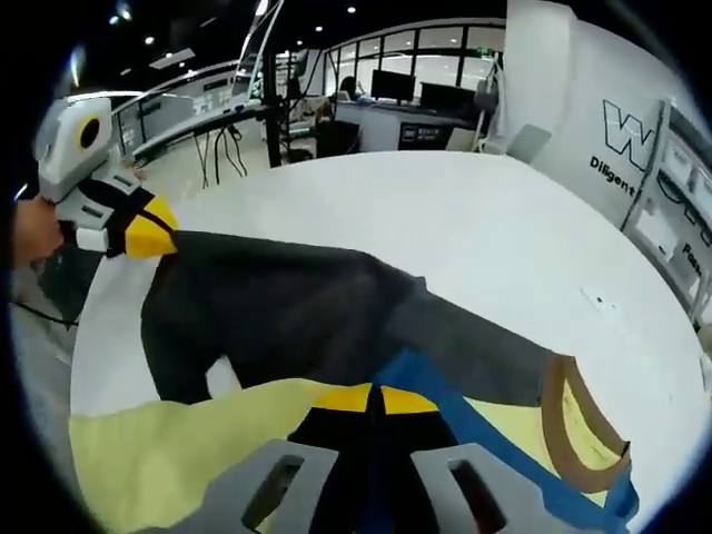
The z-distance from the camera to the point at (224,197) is 28.7 centimetres.
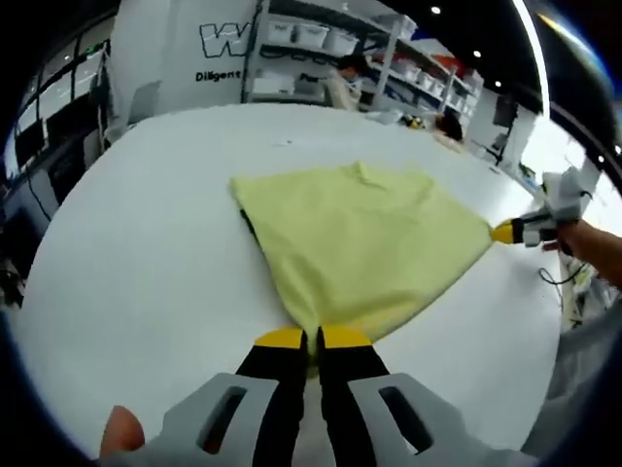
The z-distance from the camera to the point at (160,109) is 151.6 centimetres.
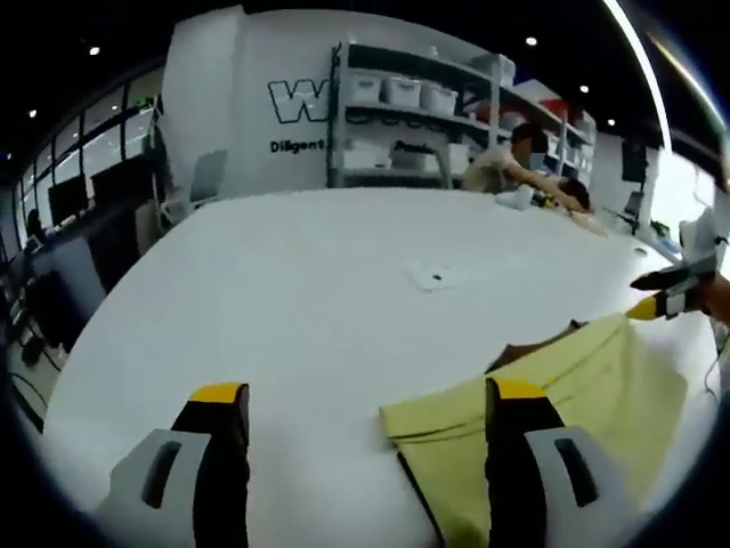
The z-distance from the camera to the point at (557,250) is 41.7 centimetres.
